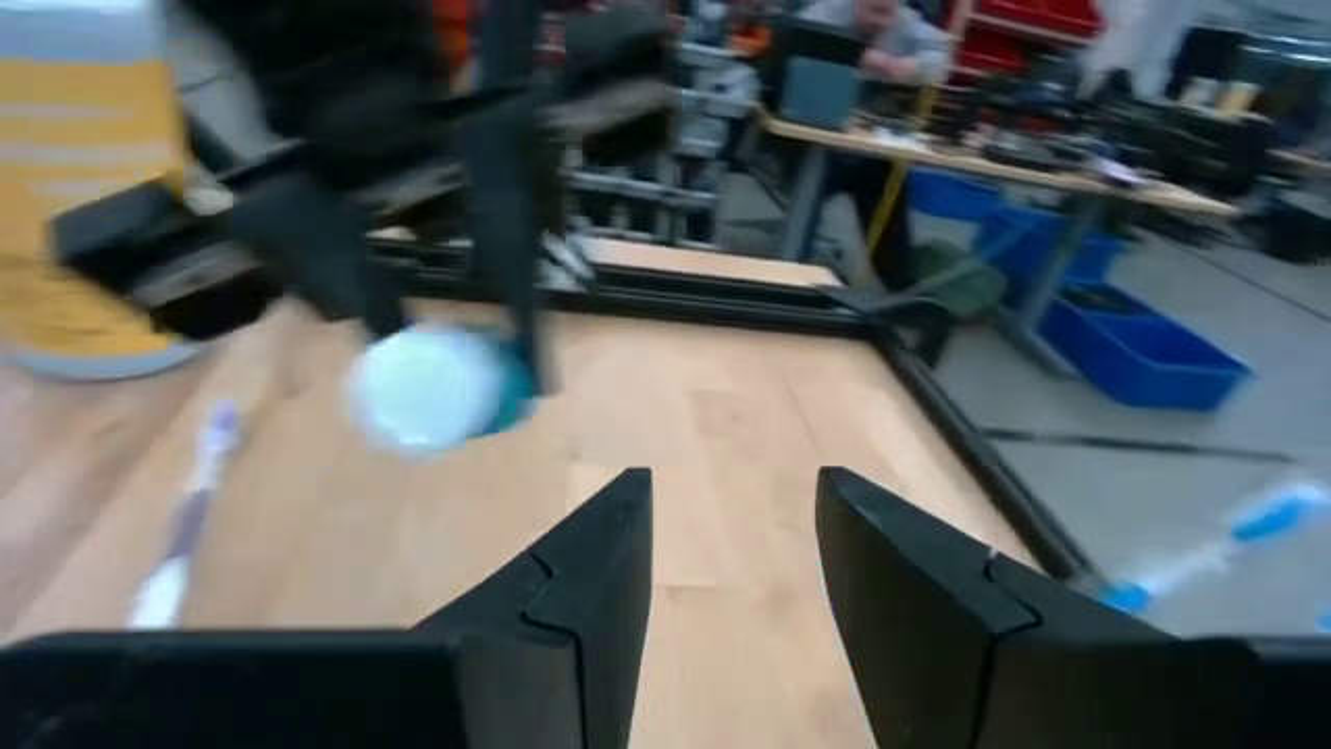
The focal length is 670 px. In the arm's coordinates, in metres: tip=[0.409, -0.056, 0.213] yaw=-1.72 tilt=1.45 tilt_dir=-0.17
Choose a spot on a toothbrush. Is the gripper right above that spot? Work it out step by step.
Toothbrush: at (159, 602)
Spot straight below the gripper: below the image
Error right in the image: about -0.204 m
Error up in the image: about 0.127 m
Image right, in the arm's axes = (cos(yaw), sin(yaw)) = (cos(-1.72), sin(-1.72)) = (-0.149, -0.989)
Image up, in the arm's axes = (-sin(yaw), cos(yaw)) = (0.989, -0.149)
Move = error right * image right + error up * image up = -0.204 * (-0.149, -0.989) + 0.127 * (0.989, -0.149) = (0.156, 0.183) m
New position = tip + move = (0.409, -0.056) + (0.156, 0.183) = (0.565, 0.127) m
Length of the move = sqrt(0.156^2 + 0.183^2) = 0.240 m
Lined up (within 0.02 m)? 0.240 >= 0.02, so no
